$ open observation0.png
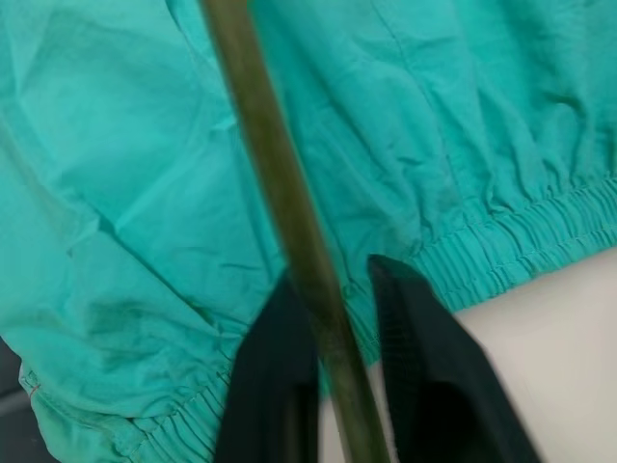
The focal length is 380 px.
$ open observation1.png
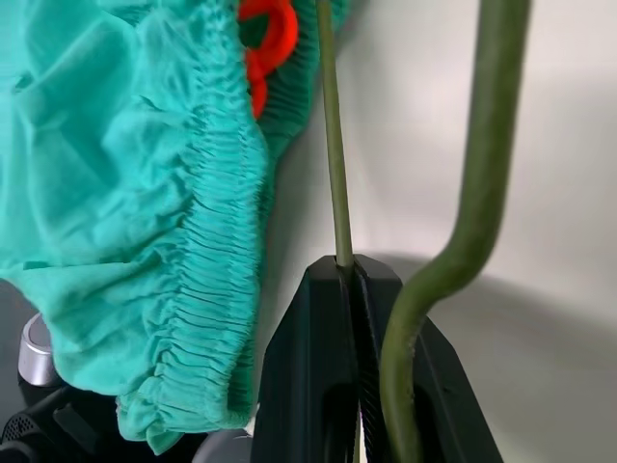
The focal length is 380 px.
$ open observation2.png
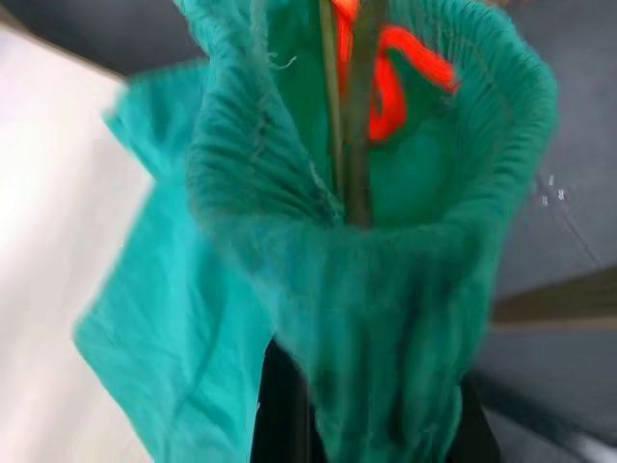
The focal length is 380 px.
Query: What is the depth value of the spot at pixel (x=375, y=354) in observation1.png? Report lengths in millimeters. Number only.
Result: 64
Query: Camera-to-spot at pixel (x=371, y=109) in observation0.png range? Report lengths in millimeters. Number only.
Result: 107
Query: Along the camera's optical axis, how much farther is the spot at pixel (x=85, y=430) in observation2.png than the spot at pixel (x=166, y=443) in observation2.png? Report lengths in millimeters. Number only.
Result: 33
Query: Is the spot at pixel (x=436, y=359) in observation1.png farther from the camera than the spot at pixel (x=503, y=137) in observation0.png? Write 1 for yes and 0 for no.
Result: 0
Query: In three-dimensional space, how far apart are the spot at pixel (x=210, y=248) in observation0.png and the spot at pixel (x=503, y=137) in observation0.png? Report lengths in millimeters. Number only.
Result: 93
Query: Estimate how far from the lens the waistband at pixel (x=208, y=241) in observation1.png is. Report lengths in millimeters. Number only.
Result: 97
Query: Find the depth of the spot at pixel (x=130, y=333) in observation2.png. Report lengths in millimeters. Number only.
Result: 229
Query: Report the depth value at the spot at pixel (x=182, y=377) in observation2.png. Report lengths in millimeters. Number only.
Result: 218
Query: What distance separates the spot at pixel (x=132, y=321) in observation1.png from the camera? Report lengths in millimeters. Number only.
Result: 103
